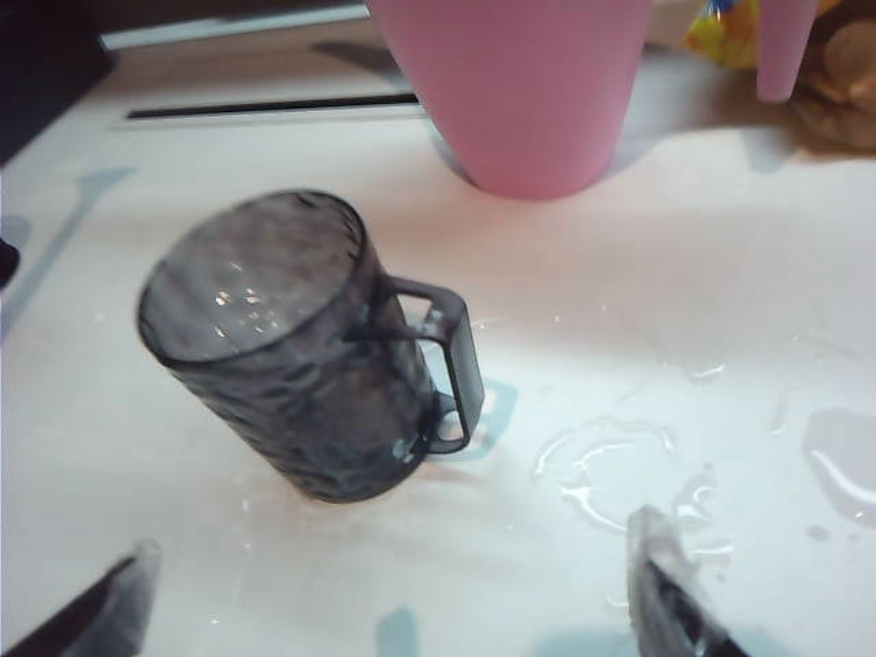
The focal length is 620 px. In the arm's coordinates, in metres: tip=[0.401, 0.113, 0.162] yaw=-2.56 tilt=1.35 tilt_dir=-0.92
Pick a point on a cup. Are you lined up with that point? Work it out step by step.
Cup: pixel (288, 356)
Where the gripper would land if lowered vertically: below the picture
Gap right in the picture ≈ -0.047 m
Gap up in the picture ≈ 0.078 m
Picture right, in the arm's axes = (cos(yaw), sin(yaw)) = (cos(-2.56), sin(-2.56)) = (-0.836, -0.549)
Picture up, in the arm's axes = (-sin(yaw), cos(yaw)) = (0.549, -0.836)
Move = gap right * picture right + gap up * picture up = -0.047 * (-0.836, -0.549) + 0.078 * (0.549, -0.836) = (0.082, -0.039) m
Target = tip + move = (0.401, 0.113) + (0.082, -0.039) = (0.483, 0.074) m
Distance to move = sqrt(0.082^2 + (-0.039)^2) = 0.091 m
Lined up (within 0.02 m)? 0.091 >= 0.02, so no
